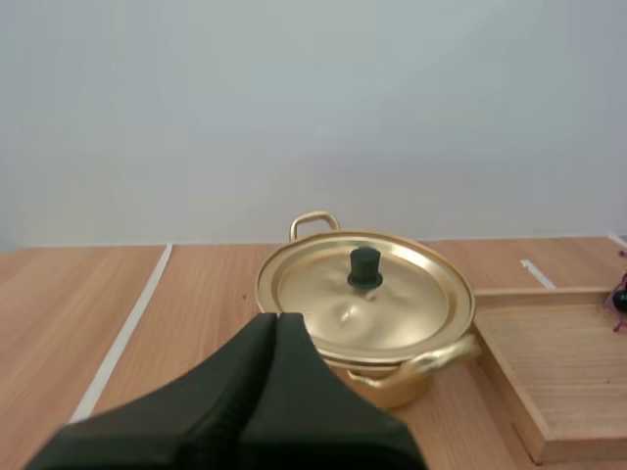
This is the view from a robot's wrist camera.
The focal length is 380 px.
what is distance between the lidded round gold metal pot at x=367, y=308 and the spot at x=602, y=84
Answer in mm. Roughly is fine. Return JSON.
=> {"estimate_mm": 406}
For this photo, is the lidded round gold metal pot at x=367, y=308 or the spot at x=52, y=58 closer to the camera? Return JSON.
=> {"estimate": "lidded round gold metal pot at x=367, y=308"}
Checking: how far is the spot at x=107, y=217 from my camera right now? Answer in mm. Roughly is fine. Return JSON.
=> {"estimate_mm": 479}
